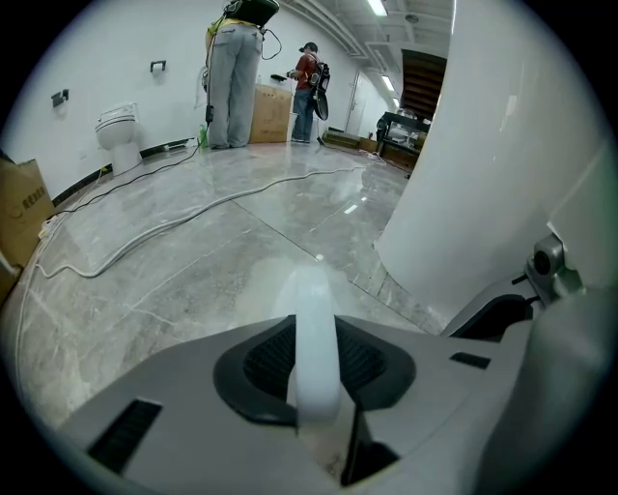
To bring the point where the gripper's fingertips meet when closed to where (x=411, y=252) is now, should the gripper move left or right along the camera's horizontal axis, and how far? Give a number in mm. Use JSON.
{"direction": "right", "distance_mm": 145}

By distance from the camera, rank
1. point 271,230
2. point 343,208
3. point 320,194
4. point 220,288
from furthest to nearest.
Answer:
point 320,194 → point 343,208 → point 271,230 → point 220,288

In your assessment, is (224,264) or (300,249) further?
(300,249)

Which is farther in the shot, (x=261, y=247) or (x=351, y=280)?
(x=261, y=247)

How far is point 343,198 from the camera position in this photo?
440mm

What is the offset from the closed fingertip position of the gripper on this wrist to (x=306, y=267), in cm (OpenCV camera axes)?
(-1.3, -2.2, 10.7)

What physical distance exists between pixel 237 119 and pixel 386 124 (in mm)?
2581

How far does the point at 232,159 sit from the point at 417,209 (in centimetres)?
88.5

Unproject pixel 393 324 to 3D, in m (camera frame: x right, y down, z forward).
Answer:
(0.112, 0.104, 0.165)

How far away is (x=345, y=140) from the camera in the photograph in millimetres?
2687

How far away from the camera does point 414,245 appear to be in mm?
186

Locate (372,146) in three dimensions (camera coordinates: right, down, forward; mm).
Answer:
(1320, -2110, 2589)

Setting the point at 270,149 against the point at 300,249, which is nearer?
the point at 300,249

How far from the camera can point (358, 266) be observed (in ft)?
0.772

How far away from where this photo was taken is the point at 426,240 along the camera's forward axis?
169 mm

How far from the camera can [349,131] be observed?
377.0cm

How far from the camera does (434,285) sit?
17.2 cm

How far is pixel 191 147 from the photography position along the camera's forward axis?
3.772 ft

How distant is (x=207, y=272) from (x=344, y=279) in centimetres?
19.9

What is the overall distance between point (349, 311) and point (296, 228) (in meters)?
0.179

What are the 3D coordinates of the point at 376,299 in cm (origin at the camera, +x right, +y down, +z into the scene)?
(9.6, 7.7, 19.4)

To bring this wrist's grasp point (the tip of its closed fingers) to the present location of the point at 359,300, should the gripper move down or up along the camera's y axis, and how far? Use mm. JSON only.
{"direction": "down", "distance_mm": 21}

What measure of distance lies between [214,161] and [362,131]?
18.768 feet

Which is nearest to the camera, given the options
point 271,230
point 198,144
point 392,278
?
point 392,278

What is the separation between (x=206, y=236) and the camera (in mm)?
231

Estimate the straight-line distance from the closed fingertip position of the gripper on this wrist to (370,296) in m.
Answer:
0.118

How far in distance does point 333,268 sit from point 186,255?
0.236 m
